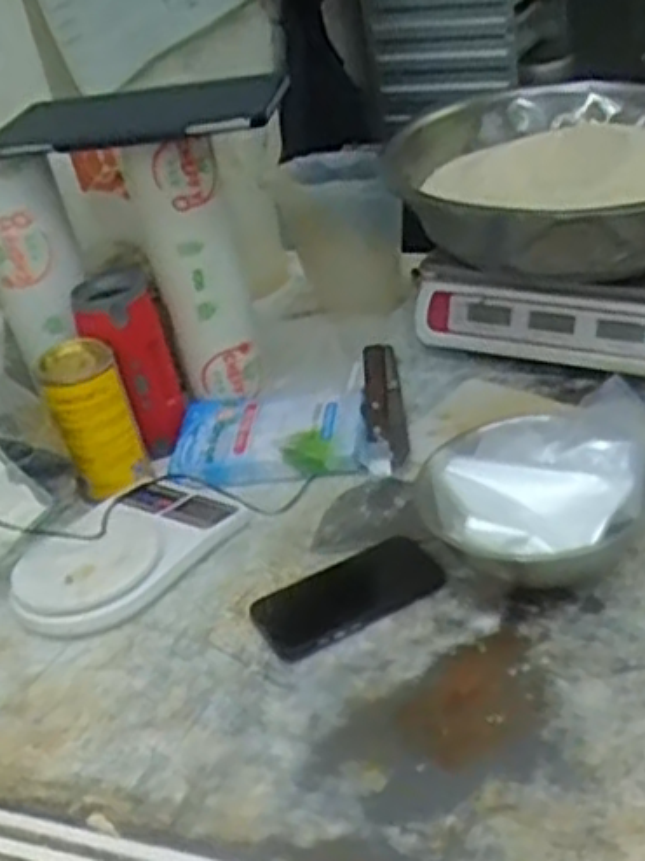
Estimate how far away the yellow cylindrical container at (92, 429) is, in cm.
96.2
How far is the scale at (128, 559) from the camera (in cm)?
87.7
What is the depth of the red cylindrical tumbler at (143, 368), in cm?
101.5
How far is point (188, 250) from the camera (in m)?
0.982
